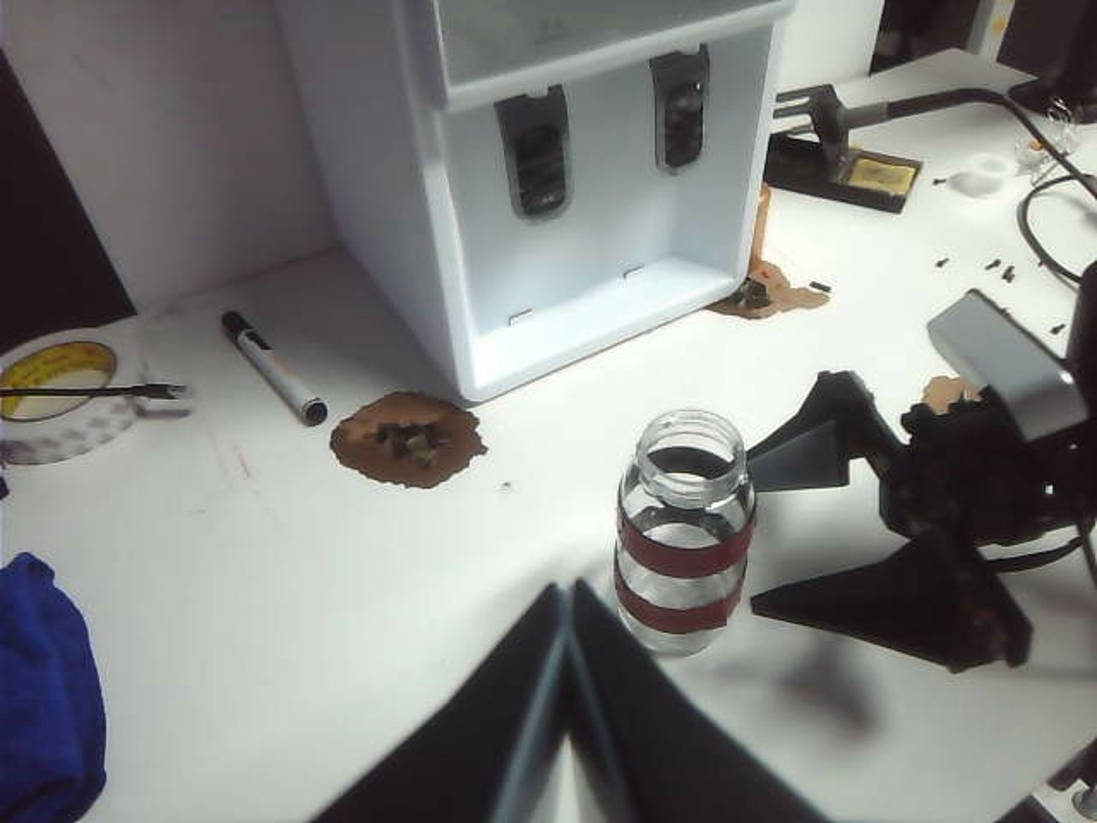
Prompt: Suppose a fan blew on the tape roll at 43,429 from the side that faces the centre of the picture. Which way would it get pushed, right or left?
Response: Left.

Prompt: If the bottle at 688,492 had been mistakenly moved to exactly where the tape roll is, which way would it need to go back in the image, left or right?
Response: Right.

Prompt: If the robot turns its camera a little to the right, does the blue cloth at 52,698 move toward the middle of the view?
Response: No.

Prompt: Which side border of the image, left or right, has more space between it and the blue cloth at 52,698?
Response: Right.

